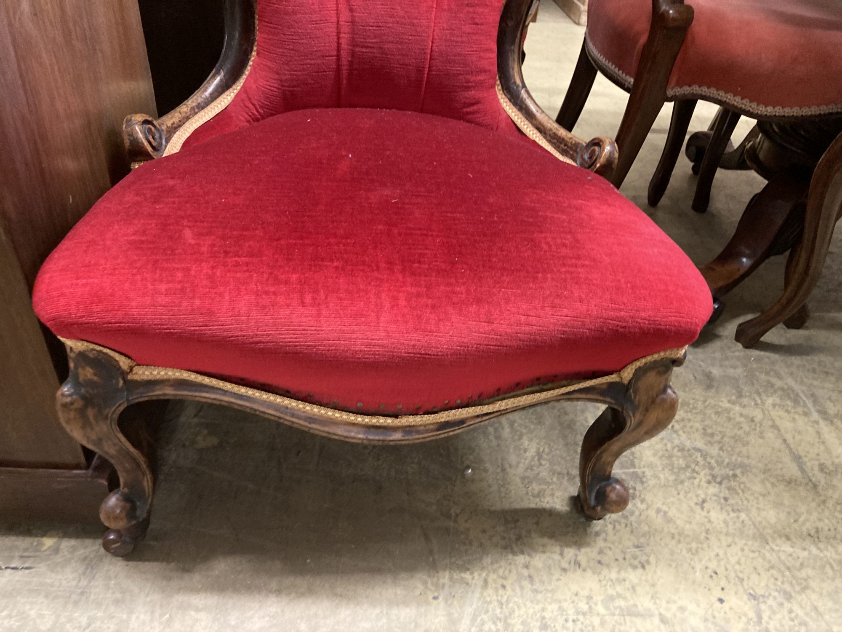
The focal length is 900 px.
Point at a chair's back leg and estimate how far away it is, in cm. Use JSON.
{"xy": [671, 149], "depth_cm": 183.6}
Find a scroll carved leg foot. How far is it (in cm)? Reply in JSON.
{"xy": [105, 437], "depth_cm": 93.0}
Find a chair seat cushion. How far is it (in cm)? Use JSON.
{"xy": [372, 266], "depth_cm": 84.3}
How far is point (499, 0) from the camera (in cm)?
109.3
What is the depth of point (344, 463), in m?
1.21
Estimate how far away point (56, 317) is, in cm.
81.7
